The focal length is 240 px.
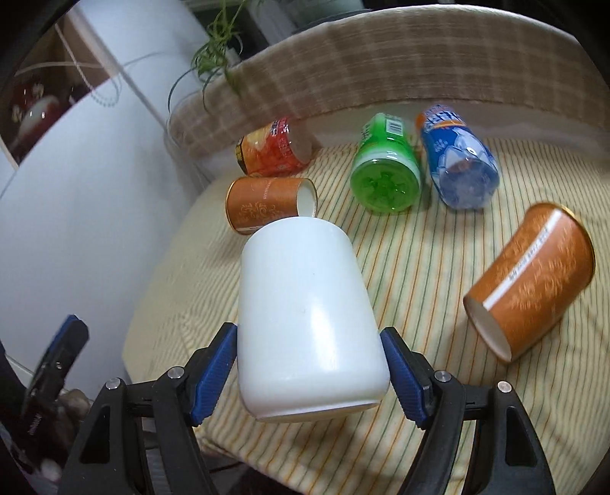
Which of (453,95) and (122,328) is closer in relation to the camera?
(453,95)

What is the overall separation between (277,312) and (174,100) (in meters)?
0.609

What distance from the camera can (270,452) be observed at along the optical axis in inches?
5.33

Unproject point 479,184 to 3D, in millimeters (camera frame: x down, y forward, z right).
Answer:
(-67, 150, 145)

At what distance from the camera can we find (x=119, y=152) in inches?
13.17

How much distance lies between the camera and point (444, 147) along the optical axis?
0.157 m

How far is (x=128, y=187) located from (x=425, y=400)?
56.3 centimetres

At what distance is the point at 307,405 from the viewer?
0.075 metres

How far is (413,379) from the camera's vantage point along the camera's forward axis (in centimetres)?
7.1

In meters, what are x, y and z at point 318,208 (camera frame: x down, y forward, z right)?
(-0.066, 0.272, 0.014)

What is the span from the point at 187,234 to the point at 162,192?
0.161 meters

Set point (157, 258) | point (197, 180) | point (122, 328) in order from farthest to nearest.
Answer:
point (197, 180) → point (157, 258) → point (122, 328)

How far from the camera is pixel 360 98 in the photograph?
0.256 meters

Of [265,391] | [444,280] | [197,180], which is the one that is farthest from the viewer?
[197,180]

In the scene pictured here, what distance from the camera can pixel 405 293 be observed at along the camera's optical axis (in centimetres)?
17.1

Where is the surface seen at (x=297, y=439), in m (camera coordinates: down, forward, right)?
(0.128, 0.137, -0.007)

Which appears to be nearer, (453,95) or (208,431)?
(208,431)

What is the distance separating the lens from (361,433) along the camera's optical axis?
12.5cm

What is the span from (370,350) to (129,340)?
41.3 cm

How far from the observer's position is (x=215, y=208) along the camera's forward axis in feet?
1.319

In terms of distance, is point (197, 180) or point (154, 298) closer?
point (154, 298)

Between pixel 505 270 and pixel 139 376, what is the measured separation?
412 mm

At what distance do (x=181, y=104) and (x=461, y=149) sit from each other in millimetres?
516
